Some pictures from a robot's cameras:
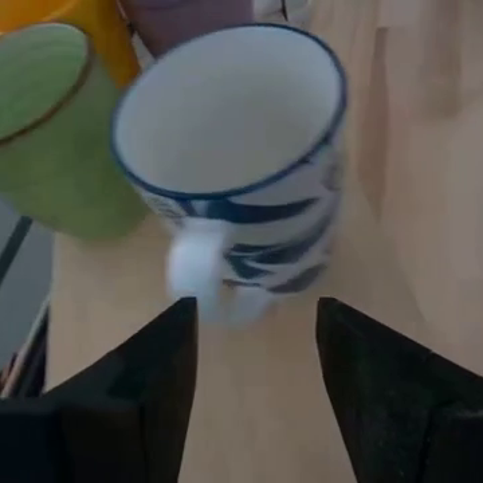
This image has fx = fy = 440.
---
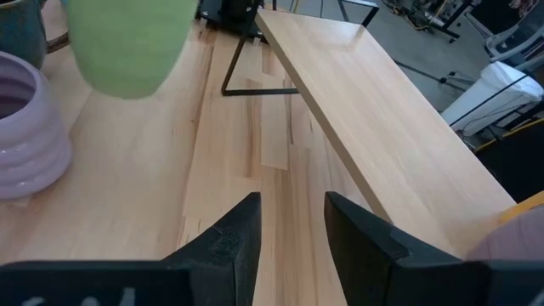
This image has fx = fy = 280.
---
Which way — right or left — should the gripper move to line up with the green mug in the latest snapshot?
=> left
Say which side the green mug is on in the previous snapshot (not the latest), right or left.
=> left
